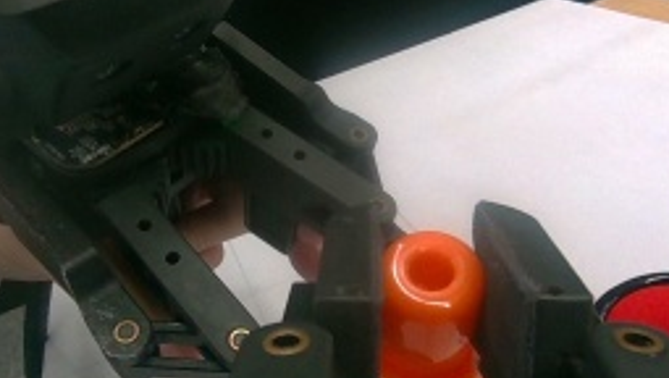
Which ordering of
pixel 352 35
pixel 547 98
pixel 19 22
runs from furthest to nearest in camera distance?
pixel 352 35 > pixel 547 98 > pixel 19 22

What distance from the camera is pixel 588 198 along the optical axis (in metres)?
0.293

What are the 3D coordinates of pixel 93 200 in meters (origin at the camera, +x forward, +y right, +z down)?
(0.126, -0.051, 0.003)

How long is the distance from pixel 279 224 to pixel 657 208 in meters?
0.209

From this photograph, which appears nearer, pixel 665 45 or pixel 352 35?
pixel 665 45

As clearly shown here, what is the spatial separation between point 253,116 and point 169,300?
0.050 meters

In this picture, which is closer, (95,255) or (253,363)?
(253,363)

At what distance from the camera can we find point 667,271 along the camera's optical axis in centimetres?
22.0

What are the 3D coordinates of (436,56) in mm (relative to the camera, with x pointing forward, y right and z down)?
(506, 91, -117)

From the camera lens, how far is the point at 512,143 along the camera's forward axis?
35.8cm

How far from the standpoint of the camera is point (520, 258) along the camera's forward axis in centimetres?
7.7

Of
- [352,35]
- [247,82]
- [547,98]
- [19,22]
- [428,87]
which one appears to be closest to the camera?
[19,22]

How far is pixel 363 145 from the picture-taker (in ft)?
0.488

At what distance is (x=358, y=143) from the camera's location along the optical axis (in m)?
0.149

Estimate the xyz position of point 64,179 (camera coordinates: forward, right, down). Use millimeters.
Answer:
(125, -57, -2)

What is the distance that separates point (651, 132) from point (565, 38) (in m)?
0.177

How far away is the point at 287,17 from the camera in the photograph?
1.925 ft

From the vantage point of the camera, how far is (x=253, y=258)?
0.321m

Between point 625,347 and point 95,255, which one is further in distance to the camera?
point 95,255

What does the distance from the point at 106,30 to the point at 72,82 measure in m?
0.013

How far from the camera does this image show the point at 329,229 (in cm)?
9.4

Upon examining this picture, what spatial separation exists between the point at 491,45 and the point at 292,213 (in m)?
0.399

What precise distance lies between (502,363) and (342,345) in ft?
0.081
